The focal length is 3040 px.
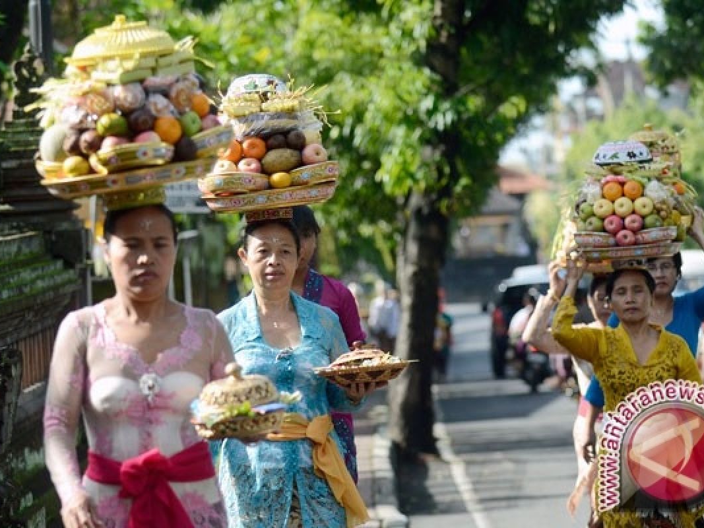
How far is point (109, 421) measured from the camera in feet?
31.0

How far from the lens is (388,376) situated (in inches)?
450

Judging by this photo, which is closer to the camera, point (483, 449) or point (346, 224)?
point (483, 449)

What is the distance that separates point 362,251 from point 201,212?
119 feet

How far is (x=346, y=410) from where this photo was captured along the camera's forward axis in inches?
483

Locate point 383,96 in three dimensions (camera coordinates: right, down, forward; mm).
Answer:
(298, -1606, 29203)

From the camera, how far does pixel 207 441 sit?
31.4 ft

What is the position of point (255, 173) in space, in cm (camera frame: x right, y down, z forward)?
(-41, -38, 1288)

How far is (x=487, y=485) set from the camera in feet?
86.1

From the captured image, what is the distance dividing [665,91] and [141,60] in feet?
94.2

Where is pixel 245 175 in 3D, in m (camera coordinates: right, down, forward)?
(-0.45, -0.37, 12.79)

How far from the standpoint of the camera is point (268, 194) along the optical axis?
502 inches

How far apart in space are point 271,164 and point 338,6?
1953 centimetres

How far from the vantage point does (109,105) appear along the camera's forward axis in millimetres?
9470

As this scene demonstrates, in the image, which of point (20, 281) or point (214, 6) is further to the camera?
point (214, 6)

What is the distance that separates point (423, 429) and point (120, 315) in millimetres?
20511

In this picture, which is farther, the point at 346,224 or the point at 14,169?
the point at 346,224

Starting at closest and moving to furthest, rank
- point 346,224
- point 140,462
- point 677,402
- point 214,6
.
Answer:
point 140,462 < point 677,402 < point 214,6 < point 346,224

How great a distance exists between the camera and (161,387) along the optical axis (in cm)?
948

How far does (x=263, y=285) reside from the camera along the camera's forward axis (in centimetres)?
1248

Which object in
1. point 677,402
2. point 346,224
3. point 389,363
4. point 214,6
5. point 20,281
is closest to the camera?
point 389,363

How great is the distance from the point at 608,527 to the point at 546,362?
1274 inches

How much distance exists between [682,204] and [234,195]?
3775 millimetres
